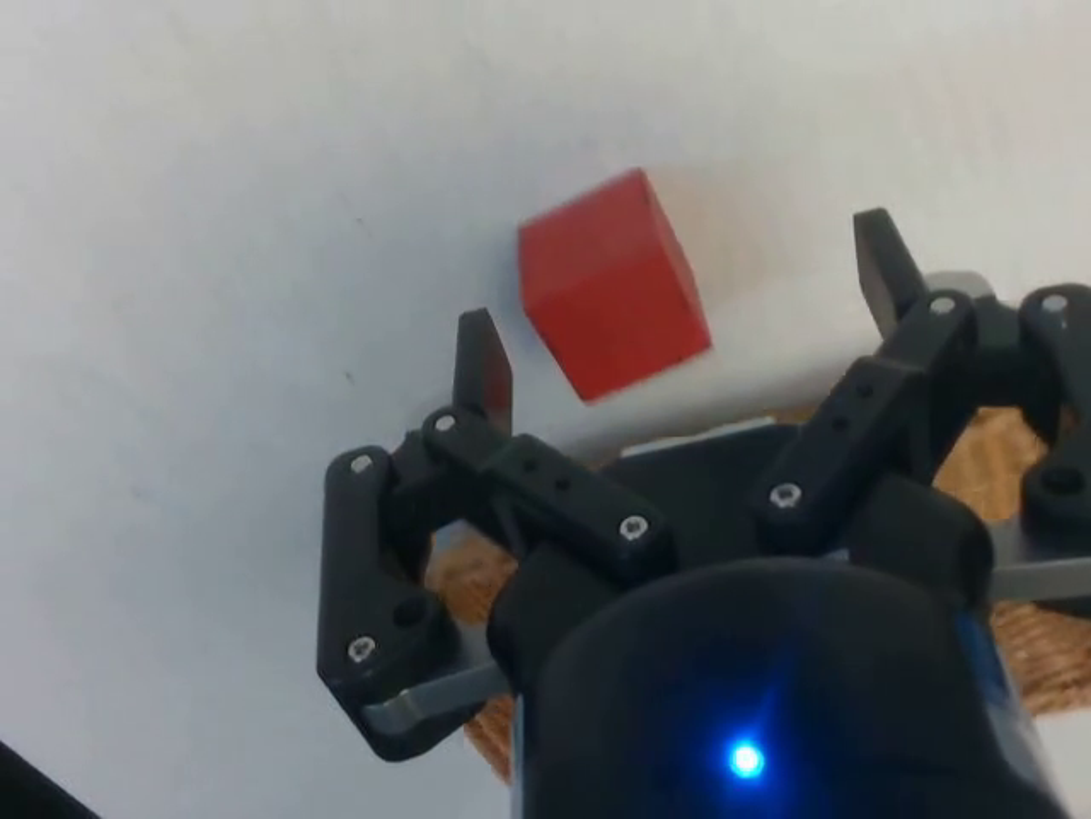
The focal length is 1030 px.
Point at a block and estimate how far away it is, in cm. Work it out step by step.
Location: (611, 302)
Edge pixels: (567, 203), (649, 376)
Apparent size = sqrt((649 - 567)^2 + (376 - 203)^2) = 191 px
Physical size ≈ 6.7 cm
Depth = focal length * physical size / apparent size = 1030 * 6.7 / 191 = 36.1 cm
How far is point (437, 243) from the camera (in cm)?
37.4
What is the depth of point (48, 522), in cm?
45.6
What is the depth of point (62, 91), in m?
0.333
